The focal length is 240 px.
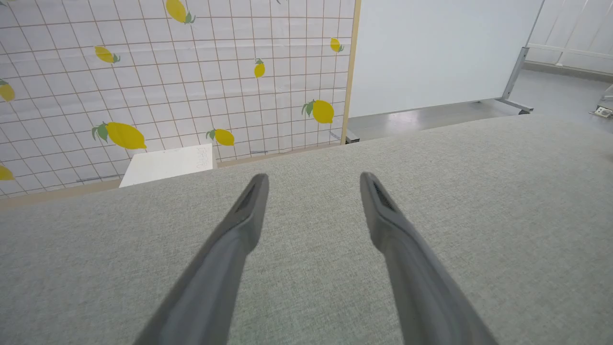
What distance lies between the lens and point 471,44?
1089 millimetres

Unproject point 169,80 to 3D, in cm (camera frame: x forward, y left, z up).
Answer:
(59.5, 35.2, 21.8)

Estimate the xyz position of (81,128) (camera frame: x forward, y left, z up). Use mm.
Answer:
(580, 581, 94)

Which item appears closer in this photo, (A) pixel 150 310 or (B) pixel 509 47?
(A) pixel 150 310

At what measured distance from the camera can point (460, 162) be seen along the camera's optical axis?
263 mm

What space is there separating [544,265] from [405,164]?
0.140m

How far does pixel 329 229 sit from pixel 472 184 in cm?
15.7

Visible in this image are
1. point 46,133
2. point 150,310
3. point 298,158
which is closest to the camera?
point 150,310

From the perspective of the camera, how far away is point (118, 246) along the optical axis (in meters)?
0.164

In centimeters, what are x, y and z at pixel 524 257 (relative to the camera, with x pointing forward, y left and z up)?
(15.5, -15.3, -6.5)

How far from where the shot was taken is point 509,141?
316 mm

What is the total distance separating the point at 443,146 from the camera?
300 millimetres

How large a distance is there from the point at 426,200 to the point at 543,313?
0.334 feet

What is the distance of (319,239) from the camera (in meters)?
0.169

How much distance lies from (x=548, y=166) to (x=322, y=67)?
59.7 centimetres

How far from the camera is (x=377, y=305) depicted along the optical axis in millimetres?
130

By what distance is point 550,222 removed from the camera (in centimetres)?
18.3

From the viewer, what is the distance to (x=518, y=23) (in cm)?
111.6

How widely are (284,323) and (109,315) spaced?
0.324 feet

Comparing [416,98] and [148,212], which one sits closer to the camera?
[148,212]

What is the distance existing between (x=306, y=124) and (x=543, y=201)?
66.4cm

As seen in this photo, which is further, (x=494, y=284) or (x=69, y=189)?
(x=69, y=189)

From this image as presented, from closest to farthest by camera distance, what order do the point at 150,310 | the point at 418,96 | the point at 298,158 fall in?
the point at 150,310 < the point at 298,158 < the point at 418,96
